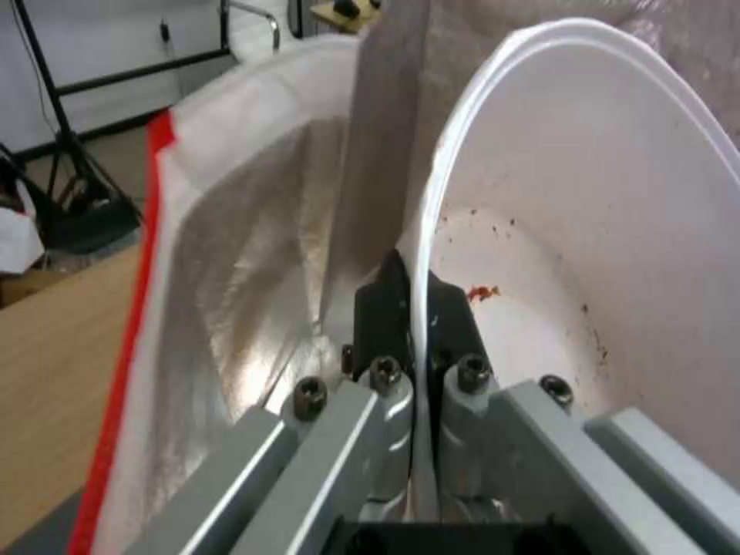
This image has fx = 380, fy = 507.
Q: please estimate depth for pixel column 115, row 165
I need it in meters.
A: Around 2.146 m.
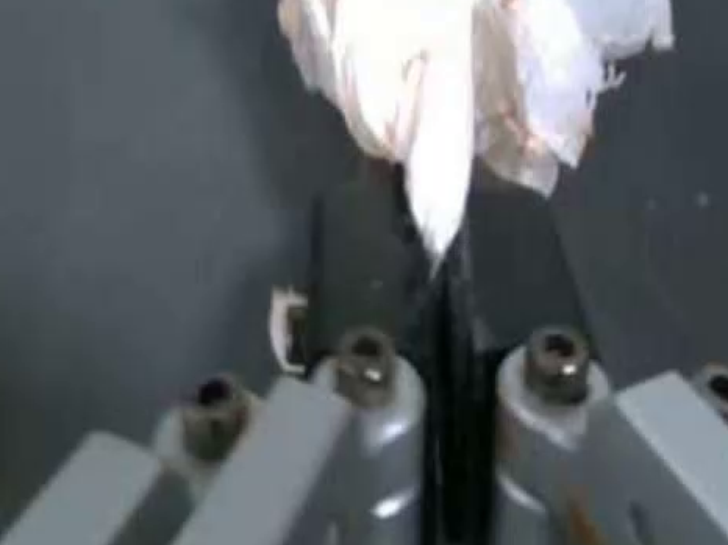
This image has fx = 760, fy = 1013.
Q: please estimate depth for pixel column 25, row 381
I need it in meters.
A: Around 0.111 m.
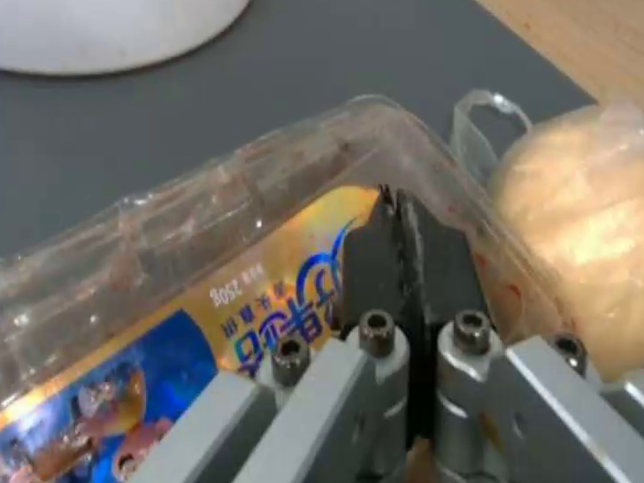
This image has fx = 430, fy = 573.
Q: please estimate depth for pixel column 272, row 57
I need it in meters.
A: Around 0.226 m.
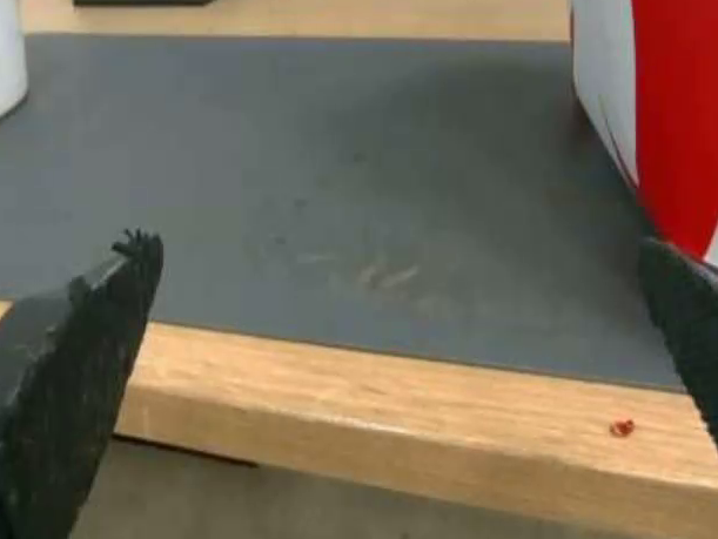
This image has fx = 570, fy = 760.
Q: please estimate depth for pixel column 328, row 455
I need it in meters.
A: Around 0.220 m.
